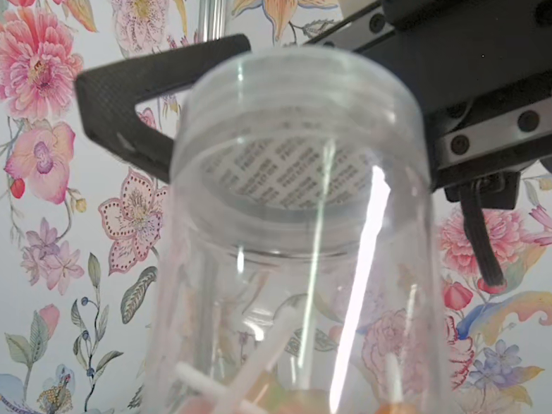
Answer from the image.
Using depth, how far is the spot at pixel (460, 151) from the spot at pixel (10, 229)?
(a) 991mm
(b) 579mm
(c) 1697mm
b
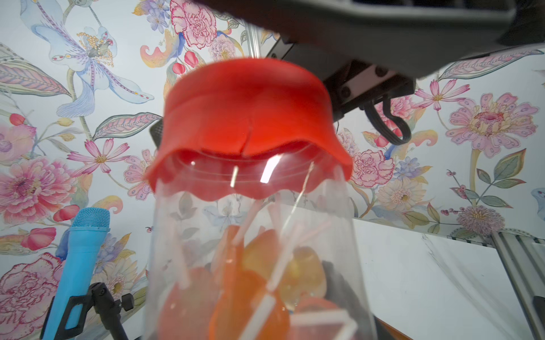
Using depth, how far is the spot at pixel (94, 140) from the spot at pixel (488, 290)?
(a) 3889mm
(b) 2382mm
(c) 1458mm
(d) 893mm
d
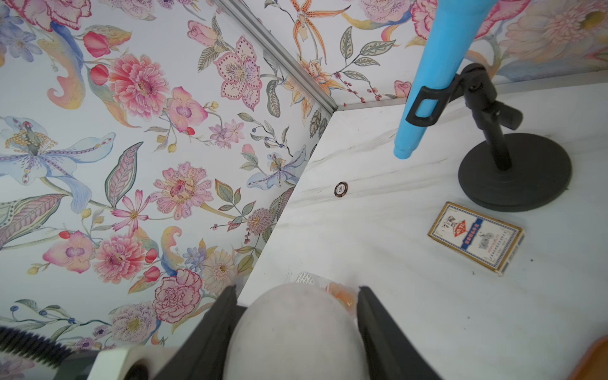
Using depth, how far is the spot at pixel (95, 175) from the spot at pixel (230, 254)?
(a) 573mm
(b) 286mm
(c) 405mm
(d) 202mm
c
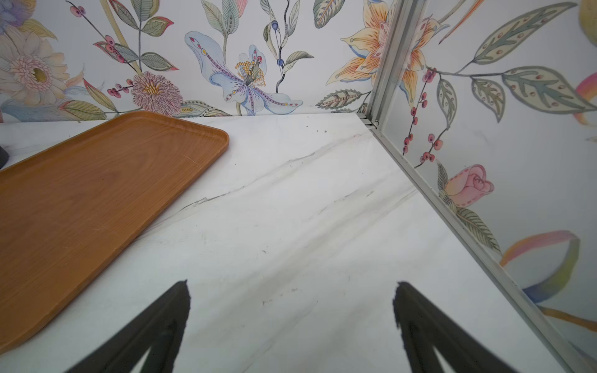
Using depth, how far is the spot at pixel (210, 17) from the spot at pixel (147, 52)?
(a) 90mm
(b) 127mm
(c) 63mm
b
